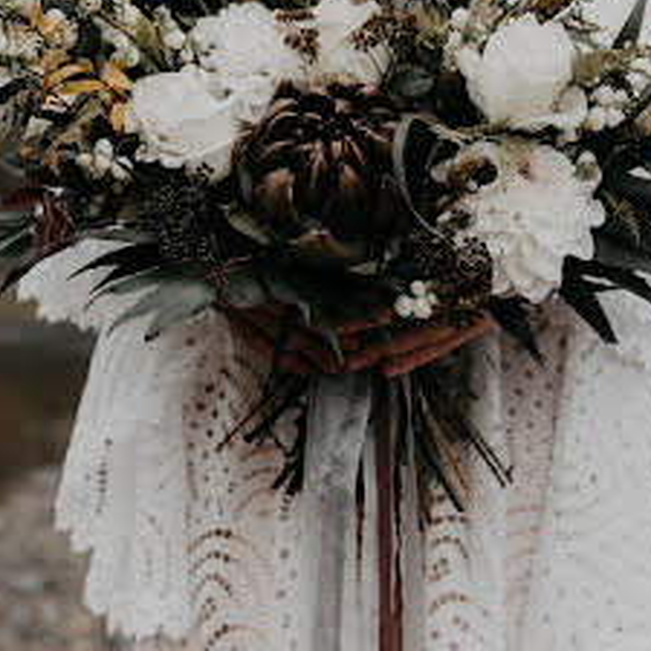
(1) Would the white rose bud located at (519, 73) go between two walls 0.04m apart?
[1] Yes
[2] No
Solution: [2] No
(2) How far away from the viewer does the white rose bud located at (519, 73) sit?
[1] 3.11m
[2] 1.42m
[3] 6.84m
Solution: [2] 1.42m
